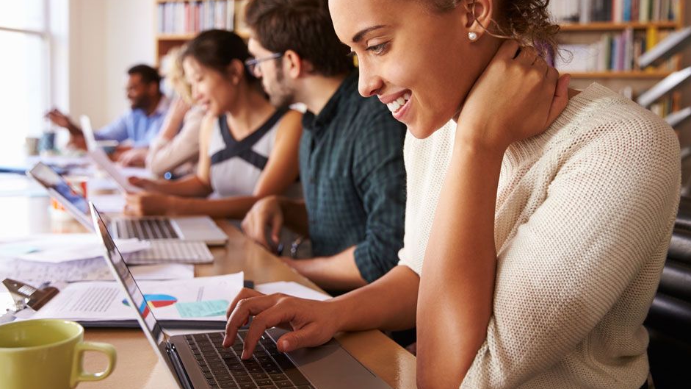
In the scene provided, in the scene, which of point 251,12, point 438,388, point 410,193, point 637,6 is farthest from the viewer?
point 637,6

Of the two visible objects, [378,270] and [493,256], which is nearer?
[493,256]

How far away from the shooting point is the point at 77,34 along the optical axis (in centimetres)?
568

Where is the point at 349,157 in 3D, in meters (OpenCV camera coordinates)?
(0.01, -0.09, 1.69)

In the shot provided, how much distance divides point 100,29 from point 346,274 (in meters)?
4.95

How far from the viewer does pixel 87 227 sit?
169 cm

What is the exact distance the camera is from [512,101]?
844mm

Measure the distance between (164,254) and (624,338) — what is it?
910 millimetres

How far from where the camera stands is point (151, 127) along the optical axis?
4.78m

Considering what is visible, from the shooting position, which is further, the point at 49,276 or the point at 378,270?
the point at 378,270

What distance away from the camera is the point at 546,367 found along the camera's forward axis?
0.78 metres

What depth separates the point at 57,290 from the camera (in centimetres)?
111

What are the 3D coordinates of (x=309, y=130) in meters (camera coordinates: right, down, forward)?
(-0.10, -0.17, 1.89)

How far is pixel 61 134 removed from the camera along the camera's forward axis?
584 cm

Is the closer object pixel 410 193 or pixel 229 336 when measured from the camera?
pixel 229 336

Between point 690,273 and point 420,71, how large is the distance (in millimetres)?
566

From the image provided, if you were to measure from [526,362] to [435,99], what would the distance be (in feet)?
1.08

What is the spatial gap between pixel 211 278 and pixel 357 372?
0.50 metres

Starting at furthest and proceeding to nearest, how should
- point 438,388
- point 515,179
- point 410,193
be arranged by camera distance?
point 410,193 → point 515,179 → point 438,388

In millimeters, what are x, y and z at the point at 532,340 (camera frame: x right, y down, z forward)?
(200, 156, 757)

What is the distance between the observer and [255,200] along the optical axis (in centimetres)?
217

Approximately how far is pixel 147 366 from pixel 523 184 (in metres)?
0.50

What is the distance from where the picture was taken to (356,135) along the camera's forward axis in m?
1.68
